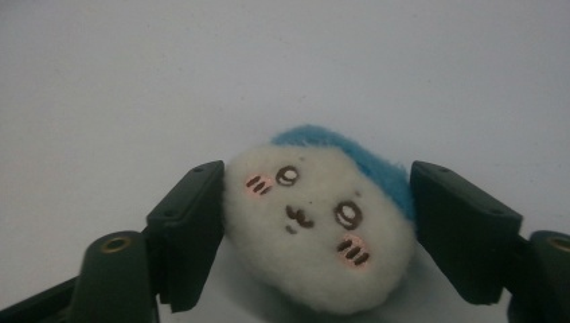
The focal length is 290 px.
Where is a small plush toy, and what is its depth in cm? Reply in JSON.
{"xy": [320, 233], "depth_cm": 7.4}
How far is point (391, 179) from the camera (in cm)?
8.5
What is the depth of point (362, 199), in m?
0.078
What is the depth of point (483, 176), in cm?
12.3
